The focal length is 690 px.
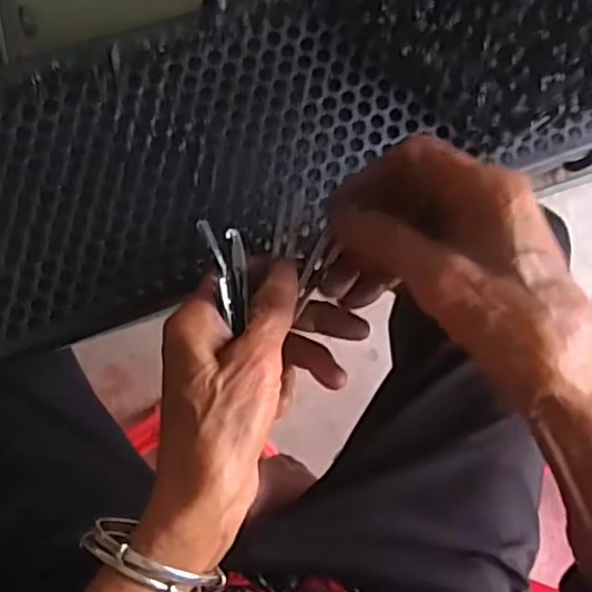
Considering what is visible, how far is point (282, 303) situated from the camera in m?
0.336

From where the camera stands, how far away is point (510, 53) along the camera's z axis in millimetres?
414

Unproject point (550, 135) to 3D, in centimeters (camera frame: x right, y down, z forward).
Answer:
(14.3, -9.0, 44.0)

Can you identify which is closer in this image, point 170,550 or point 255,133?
point 170,550

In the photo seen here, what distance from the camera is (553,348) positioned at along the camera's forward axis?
29.3cm

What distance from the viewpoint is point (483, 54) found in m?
0.408

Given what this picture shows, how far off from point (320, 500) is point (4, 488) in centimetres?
22.9

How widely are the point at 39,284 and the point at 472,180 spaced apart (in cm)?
21.4

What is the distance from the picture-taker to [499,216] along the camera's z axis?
0.304 m

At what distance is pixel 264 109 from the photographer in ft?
1.288

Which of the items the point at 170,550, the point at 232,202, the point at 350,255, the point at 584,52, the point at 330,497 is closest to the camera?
the point at 170,550

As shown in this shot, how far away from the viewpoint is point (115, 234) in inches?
14.25

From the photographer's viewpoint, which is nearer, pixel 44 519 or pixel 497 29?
pixel 497 29

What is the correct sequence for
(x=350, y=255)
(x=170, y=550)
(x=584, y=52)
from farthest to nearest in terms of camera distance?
(x=584, y=52) > (x=350, y=255) > (x=170, y=550)

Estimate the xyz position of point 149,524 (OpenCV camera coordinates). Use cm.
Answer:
(-6.4, 9.9, 28.3)

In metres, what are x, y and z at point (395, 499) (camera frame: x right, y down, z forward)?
(0.071, 0.152, 0.515)

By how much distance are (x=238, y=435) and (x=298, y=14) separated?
0.796 feet

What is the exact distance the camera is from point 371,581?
1.600ft

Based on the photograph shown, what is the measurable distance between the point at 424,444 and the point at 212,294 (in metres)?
0.264

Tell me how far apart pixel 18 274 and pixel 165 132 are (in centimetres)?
11.0

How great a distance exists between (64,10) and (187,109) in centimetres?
12.8

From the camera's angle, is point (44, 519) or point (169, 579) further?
point (44, 519)

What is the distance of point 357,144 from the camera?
40.5 centimetres
